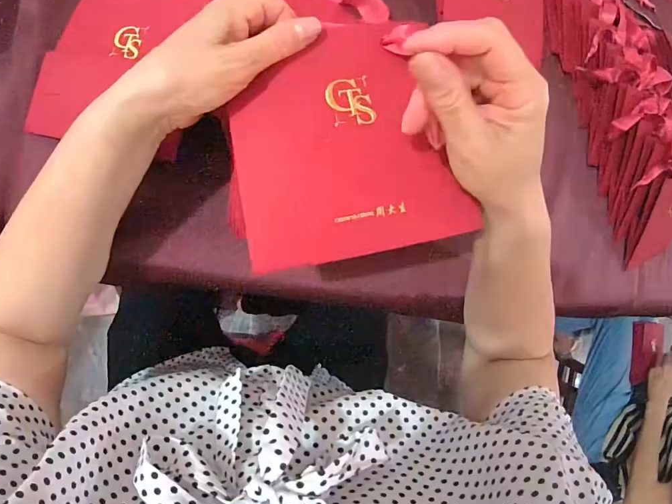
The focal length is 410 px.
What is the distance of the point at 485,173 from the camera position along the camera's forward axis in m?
0.196

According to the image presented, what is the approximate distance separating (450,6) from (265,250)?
12.42 inches

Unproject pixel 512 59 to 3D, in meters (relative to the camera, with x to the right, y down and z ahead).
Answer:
(0.082, -0.083, 0.157)

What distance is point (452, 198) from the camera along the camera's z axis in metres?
0.235

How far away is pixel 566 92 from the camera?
426mm

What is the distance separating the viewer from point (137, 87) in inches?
7.06

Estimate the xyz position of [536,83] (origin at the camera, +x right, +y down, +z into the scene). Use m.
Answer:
(0.096, -0.075, 0.163)

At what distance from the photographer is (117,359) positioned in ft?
1.600

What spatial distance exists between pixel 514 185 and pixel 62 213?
248mm

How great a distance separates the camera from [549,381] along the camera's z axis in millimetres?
315

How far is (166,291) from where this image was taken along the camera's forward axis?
496 mm

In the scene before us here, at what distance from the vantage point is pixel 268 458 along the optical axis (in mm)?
190

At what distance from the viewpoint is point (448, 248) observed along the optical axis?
35.0 cm

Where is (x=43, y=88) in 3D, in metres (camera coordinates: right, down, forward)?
(-0.225, -0.123, 0.238)
